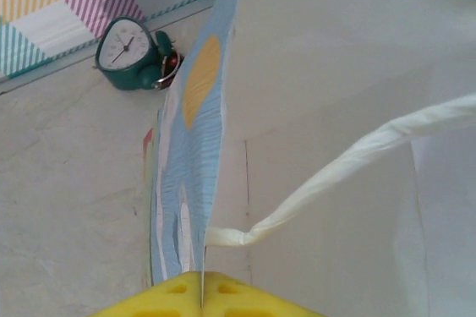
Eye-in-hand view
40 millimetres of clearance, enough for the green clock? (Y/N)
N.
what is distance of the green clock to the camera
436 millimetres.
